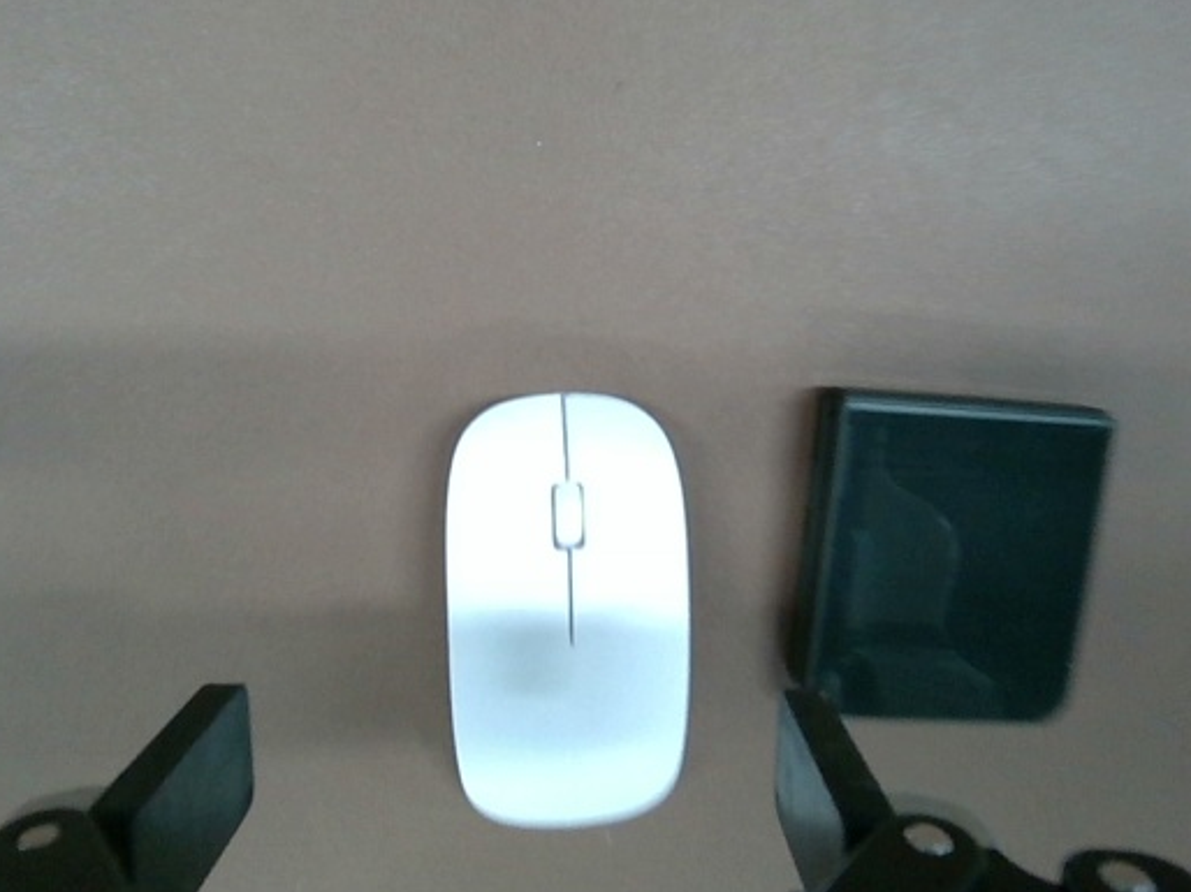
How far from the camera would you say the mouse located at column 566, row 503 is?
Approx. 20.0 centimetres
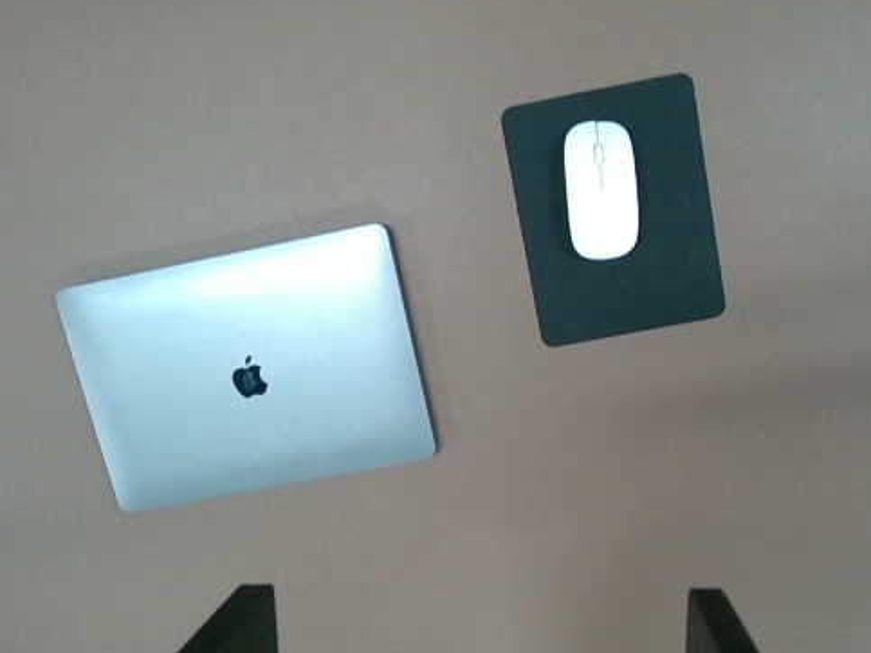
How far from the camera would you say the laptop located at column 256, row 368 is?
Approx. 62.7 centimetres
